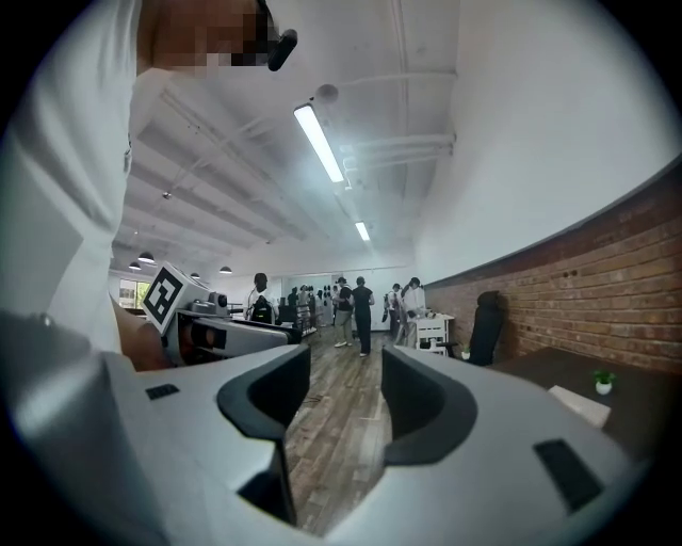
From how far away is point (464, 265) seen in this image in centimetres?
171.3

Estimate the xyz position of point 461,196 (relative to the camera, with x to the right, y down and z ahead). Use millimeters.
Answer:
(1304, -805, 1508)

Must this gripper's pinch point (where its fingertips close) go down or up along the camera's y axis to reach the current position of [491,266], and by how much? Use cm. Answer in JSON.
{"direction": "up", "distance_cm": 7.1}

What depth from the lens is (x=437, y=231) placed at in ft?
8.442

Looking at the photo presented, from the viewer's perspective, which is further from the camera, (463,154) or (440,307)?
(440,307)

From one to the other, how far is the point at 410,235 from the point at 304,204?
3.233m

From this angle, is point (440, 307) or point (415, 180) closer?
point (415, 180)

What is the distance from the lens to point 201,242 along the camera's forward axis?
4.189 m

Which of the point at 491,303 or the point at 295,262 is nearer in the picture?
the point at 491,303

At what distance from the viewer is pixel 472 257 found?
1492 millimetres

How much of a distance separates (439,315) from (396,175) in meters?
2.672

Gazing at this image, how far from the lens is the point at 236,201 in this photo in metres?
2.813

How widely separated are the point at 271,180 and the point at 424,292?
4802 mm

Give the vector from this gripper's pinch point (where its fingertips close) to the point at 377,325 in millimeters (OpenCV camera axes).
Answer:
(948, 1699, 4552)

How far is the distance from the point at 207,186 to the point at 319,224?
282.9 cm

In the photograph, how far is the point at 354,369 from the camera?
8.064ft

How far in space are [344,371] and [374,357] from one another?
77.6cm

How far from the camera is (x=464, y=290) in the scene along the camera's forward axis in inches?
79.04

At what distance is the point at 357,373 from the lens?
2294 mm

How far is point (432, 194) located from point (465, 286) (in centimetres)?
166.8

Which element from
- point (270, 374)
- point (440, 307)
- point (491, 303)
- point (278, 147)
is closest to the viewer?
point (270, 374)

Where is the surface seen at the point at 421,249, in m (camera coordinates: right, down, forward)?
(1.956, -0.493, 3.977)

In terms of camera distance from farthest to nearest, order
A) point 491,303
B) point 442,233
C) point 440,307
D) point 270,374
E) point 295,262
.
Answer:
point 295,262
point 440,307
point 442,233
point 491,303
point 270,374

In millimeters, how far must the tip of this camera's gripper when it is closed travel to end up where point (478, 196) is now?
1792

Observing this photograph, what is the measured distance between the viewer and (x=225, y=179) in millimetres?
2357

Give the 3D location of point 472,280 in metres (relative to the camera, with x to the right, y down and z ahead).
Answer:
(1.600, 0.168, 1.740)

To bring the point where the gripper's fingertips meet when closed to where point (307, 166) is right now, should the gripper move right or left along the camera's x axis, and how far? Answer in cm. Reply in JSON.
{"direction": "left", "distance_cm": 63.7}
